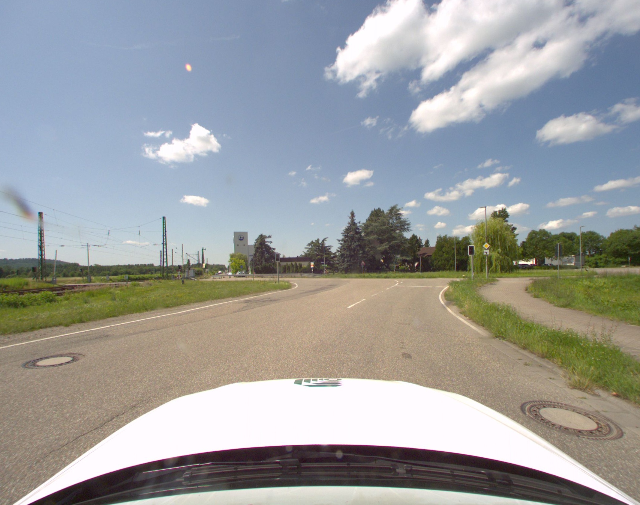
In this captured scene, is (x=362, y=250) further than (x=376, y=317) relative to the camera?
Yes

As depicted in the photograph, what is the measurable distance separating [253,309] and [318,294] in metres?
5.98

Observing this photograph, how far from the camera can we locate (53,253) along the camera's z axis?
4506cm

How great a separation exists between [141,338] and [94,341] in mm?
865

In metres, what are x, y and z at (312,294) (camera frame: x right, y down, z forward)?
(-0.41, 2.36, 16.27)

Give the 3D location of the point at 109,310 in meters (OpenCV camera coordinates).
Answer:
(-7.83, 2.14, 10.58)

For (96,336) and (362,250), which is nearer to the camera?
(96,336)

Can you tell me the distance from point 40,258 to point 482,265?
69.1 m

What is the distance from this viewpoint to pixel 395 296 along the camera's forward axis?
1491 cm

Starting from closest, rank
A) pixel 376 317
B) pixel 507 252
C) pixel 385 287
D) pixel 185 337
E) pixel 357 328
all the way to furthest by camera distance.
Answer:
pixel 185 337 < pixel 357 328 < pixel 376 317 < pixel 385 287 < pixel 507 252

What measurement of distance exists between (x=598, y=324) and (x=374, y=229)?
64.4 metres

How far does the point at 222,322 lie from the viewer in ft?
26.3

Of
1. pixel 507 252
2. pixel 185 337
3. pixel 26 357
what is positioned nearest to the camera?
pixel 26 357

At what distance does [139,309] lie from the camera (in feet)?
35.4

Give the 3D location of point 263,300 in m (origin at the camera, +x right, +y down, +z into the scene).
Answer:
(-2.71, 2.29, 13.78)

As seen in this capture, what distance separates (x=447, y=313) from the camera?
374 inches

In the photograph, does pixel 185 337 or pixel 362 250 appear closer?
pixel 185 337

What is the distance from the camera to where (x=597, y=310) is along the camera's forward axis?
975cm

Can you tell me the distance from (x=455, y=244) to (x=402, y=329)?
224 feet

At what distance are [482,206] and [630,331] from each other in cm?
2150

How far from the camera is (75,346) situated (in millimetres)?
5447

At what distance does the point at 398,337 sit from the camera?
6.32 meters

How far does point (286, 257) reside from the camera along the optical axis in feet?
239
